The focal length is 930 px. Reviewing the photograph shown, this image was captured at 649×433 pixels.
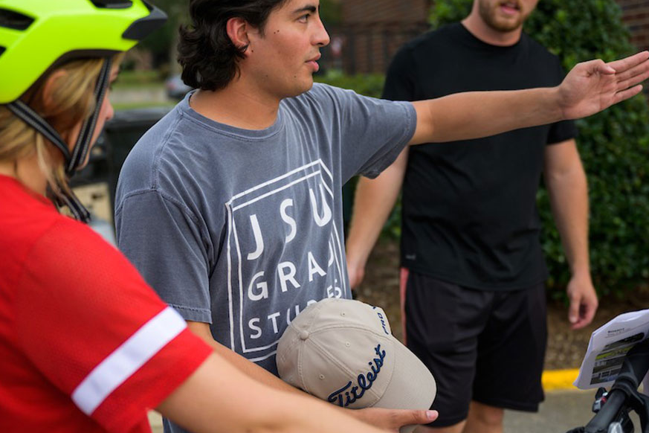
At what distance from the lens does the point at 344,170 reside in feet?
8.69

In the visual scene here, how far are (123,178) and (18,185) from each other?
2.51 ft

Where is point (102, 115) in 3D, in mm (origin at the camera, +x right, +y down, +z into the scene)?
(-377, -171, 1560)

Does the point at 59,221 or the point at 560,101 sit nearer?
the point at 59,221

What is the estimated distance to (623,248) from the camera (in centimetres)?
630

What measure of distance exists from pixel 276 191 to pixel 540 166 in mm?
1886

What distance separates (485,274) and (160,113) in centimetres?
482

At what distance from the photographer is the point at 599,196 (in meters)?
6.26

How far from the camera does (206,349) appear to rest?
1371mm

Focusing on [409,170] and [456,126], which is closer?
[456,126]

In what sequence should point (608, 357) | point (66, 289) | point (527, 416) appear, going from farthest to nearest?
point (527, 416), point (608, 357), point (66, 289)

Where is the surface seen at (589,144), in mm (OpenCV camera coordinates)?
(1786, -483, 6241)

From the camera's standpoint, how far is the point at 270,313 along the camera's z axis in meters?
2.25

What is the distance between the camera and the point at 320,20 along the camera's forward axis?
2372 millimetres

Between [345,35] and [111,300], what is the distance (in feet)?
40.6

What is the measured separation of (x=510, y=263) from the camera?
12.3ft

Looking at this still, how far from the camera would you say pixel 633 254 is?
633 cm

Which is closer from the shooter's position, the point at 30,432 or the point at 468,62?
the point at 30,432

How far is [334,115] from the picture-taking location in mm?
2604

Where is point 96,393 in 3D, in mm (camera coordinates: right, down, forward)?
(-322, 250, 1308)

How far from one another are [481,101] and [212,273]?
3.26 ft

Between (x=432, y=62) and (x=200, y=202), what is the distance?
1.87 m

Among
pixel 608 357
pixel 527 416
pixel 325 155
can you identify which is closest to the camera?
pixel 608 357
